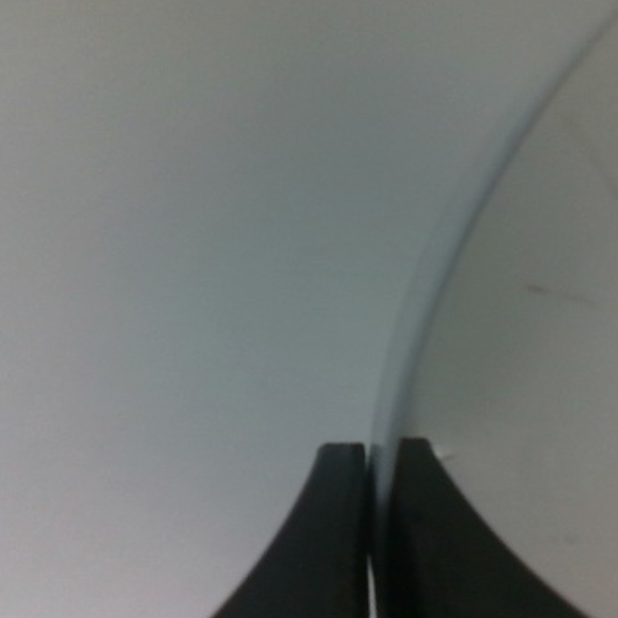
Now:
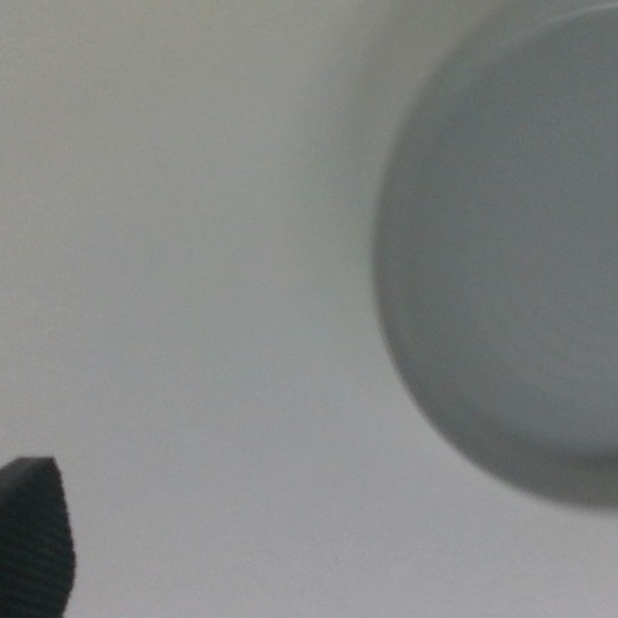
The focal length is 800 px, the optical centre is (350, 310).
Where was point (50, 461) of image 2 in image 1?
on the gripper
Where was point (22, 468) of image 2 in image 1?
on the gripper
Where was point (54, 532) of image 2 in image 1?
on the gripper
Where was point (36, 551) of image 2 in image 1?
on the gripper
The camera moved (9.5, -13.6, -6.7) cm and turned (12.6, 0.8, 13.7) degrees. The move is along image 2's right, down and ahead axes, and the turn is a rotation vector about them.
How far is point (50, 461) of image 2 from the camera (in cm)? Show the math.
Match in image 1: it moves with the camera, so can't triangulate
Estimated depth ≈ 11.3 cm
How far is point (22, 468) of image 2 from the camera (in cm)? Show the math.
Match in image 1: it moves with the camera, so can't triangulate
Estimated depth ≈ 11.0 cm
